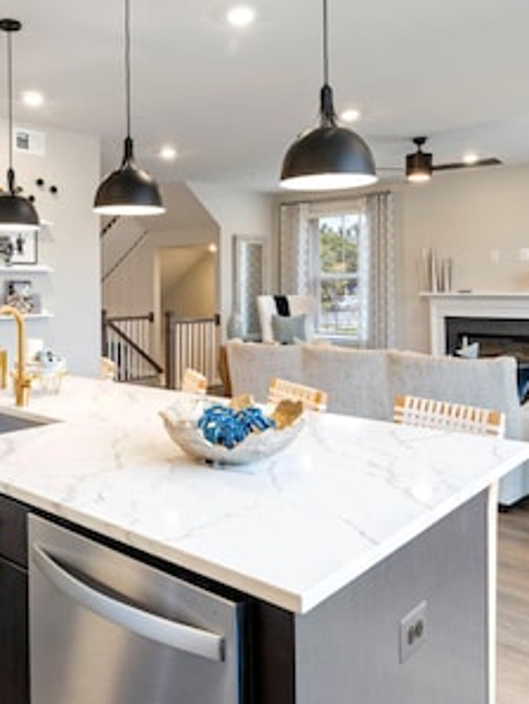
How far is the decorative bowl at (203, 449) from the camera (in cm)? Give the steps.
Edge pixels: (159, 414), (300, 432)
Real span ≈ 35.0 cm
Apparent span = sqrt((300 - 159)^2 + (432 - 414)^2) = 142 px
Focal length ≈ 680 px
Depth = focal length * real span / apparent span = 680 * 35.0 / 142 = 167.6 cm
